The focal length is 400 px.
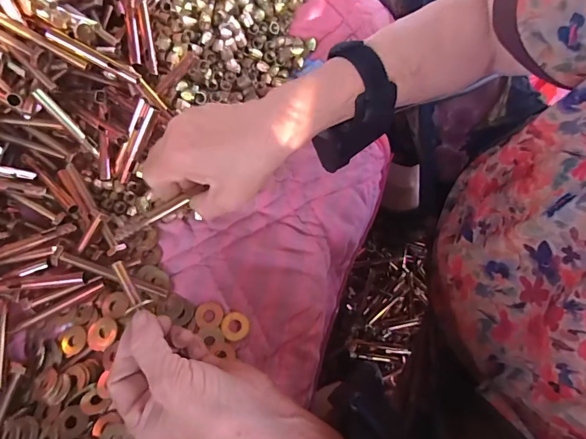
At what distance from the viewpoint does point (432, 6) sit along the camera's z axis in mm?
313

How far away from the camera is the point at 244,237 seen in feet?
1.235

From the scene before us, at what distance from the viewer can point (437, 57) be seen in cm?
29.8

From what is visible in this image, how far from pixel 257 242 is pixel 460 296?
0.662 feet

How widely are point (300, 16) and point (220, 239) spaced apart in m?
0.266

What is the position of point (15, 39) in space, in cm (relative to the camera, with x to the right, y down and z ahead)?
(-24.9, -16.2, 35.6)

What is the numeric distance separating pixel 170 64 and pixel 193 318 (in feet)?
0.813

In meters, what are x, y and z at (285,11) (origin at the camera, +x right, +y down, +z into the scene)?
(-0.009, -0.233, 0.443)

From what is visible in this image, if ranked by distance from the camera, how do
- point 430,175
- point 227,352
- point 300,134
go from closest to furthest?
1. point 300,134
2. point 227,352
3. point 430,175

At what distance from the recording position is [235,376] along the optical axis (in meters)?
0.263

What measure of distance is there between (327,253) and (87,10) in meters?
0.351

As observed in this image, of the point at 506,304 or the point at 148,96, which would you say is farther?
the point at 148,96

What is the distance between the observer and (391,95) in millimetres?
312

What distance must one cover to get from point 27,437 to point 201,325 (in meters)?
0.153

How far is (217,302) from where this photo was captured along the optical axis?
1.154 feet

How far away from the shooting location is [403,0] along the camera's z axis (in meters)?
0.469

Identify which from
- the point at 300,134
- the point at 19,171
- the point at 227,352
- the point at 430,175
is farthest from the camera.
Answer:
the point at 430,175

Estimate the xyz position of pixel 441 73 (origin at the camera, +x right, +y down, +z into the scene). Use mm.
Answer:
(118, -116, 316)

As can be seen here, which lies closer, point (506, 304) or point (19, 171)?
point (506, 304)

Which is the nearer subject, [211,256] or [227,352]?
[227,352]

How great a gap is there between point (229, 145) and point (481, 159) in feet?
1.031

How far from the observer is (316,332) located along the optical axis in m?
0.358

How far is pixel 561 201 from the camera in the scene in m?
0.273
